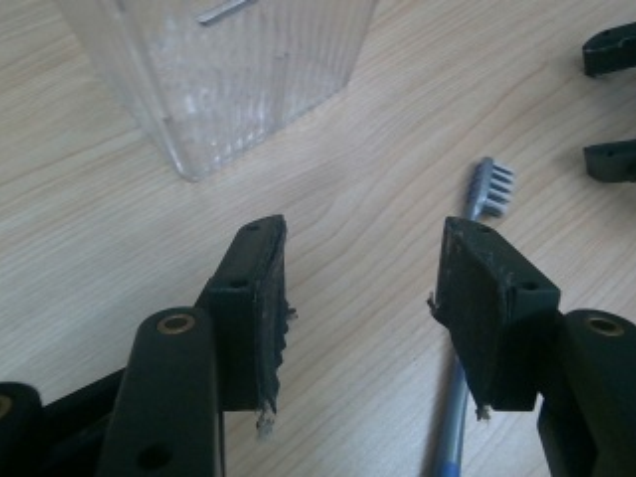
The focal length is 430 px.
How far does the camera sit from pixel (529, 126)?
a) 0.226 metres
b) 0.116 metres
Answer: a) 0.226 metres
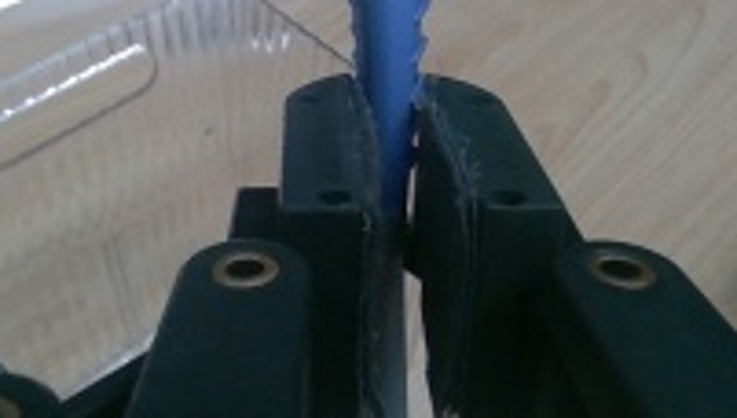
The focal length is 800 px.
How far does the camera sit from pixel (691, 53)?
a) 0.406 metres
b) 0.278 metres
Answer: a) 0.406 metres
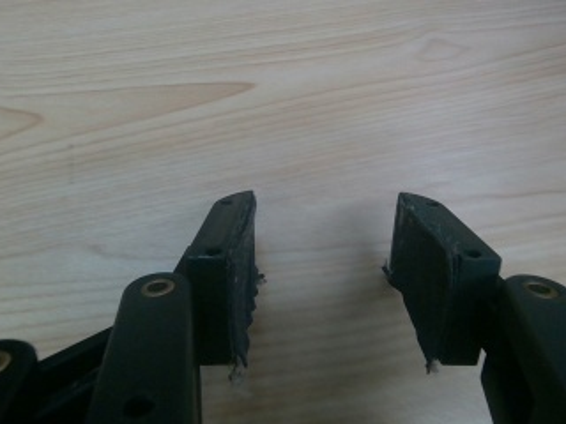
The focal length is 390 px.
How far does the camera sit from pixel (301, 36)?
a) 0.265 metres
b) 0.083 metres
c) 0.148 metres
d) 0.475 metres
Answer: c) 0.148 metres
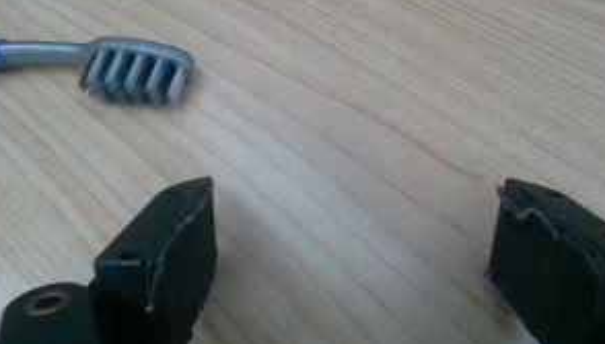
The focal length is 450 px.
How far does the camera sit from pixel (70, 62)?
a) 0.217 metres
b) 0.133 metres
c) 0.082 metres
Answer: b) 0.133 metres
